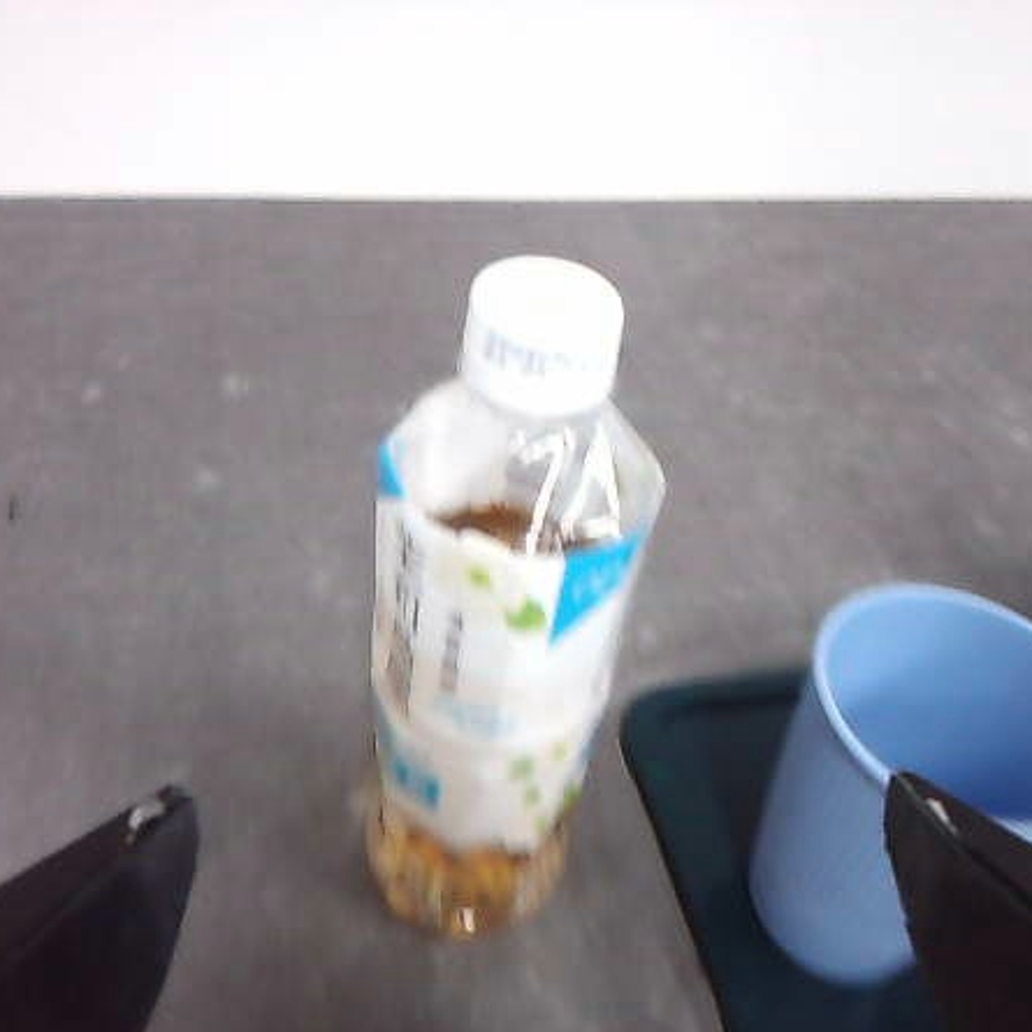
Question: Tell me the width of the bottle in the real world. Answer in inches.
Answer: Maybe 2.2 inches.

Question: In this picture, how far from the camera is the bottle (inches)?
Answer: 8.2 inches.

